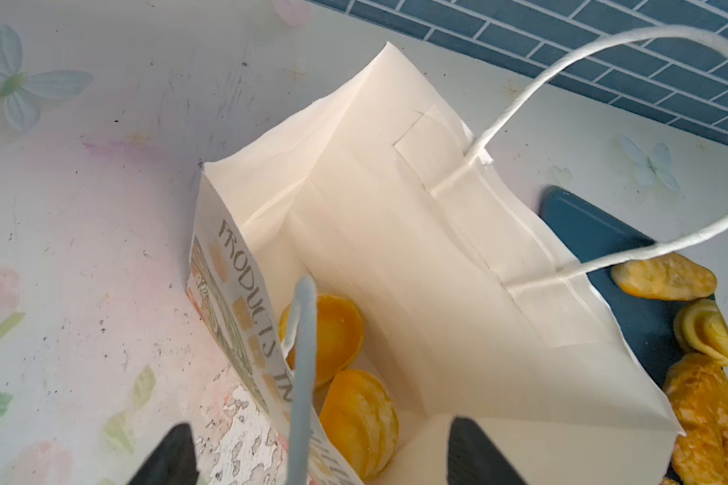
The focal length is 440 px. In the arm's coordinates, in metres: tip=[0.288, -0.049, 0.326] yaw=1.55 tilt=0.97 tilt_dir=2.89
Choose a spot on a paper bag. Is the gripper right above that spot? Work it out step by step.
Paper bag: at (348, 201)
Going straight down, the gripper lands at: (191, 426)
Error right in the image: about 0.074 m
Error up in the image: about 0.128 m
Image right, in the arm's axes = (cos(yaw), sin(yaw)) = (cos(1.55), sin(1.55)) = (0.021, 1.000)
Image up, in the arm's axes = (-sin(yaw), cos(yaw)) = (-1.000, 0.021)
Move = error right * image right + error up * image up = 0.074 * (0.021, 1.000) + 0.128 * (-1.000, 0.021) = (-0.126, 0.077) m
New position = tip + move = (0.288, -0.049) + (-0.126, 0.077) = (0.162, 0.028) m
Length of the move = sqrt((-0.126)^2 + 0.077^2) = 0.148 m
Lined up (within 0.02 m)? 0.148 >= 0.02, so no
